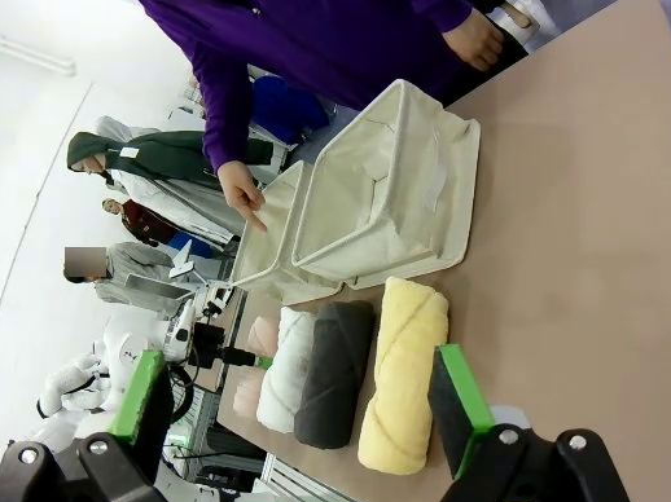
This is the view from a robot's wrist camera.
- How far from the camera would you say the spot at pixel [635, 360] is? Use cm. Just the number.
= 32.5
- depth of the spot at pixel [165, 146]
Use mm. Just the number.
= 1958
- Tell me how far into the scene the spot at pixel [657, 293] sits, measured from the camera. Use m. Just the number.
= 0.326
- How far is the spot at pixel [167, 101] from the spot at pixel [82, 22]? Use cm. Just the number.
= 142.5
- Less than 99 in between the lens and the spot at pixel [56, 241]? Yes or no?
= No.
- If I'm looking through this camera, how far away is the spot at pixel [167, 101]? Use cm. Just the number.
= 499.7
